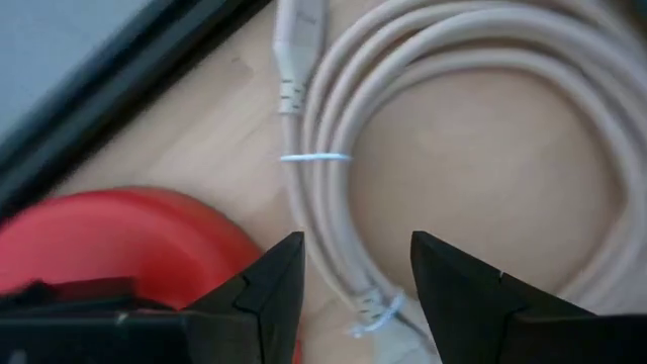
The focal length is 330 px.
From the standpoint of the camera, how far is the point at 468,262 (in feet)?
0.268

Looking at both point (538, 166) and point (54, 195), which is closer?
point (538, 166)

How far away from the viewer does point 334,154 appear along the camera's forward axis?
116 millimetres

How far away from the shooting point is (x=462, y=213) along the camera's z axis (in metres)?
0.126

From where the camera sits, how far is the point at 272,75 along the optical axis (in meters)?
0.131

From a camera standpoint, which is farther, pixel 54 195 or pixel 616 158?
pixel 54 195

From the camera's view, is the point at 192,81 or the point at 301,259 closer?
the point at 301,259

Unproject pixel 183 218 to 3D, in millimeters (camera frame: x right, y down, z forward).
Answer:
(-53, 13, 122)

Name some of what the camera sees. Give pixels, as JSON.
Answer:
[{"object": "coiled beige cable", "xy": [475, 121]}]

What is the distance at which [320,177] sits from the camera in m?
0.120

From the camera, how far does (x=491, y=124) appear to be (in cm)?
12.3

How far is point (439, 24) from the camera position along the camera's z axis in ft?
0.370

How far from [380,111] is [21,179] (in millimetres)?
143

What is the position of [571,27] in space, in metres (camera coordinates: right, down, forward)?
(0.081, -0.052, 0.107)

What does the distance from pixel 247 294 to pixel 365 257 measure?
2.48 inches

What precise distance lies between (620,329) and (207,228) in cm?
11.7

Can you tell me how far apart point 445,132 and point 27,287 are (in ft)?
0.465

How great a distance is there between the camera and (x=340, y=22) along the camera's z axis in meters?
0.126
